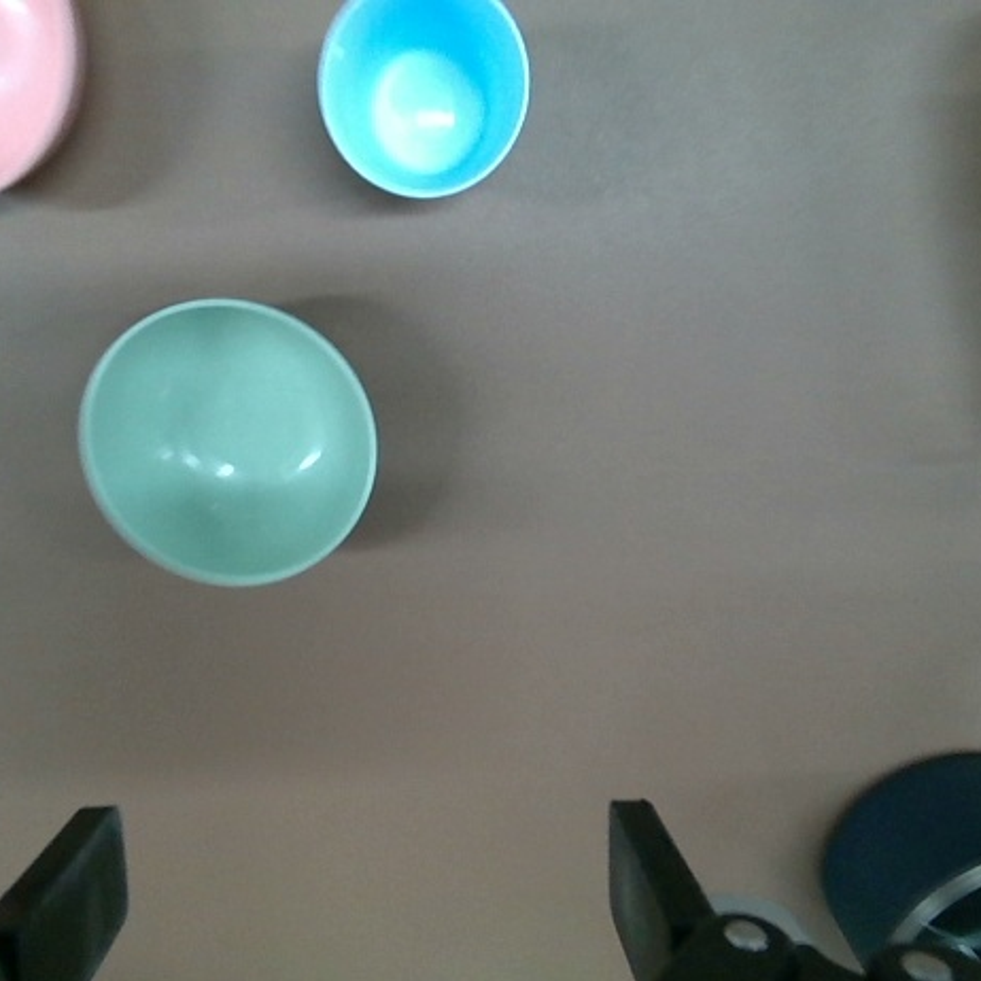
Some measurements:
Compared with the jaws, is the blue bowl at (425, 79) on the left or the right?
right
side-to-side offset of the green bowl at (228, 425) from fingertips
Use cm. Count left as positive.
8.5
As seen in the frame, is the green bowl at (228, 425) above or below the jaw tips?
Above.
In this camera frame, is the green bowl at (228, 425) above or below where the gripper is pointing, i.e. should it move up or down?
up
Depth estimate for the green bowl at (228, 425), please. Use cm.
41.4
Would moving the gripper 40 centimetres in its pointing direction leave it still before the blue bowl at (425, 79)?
No.
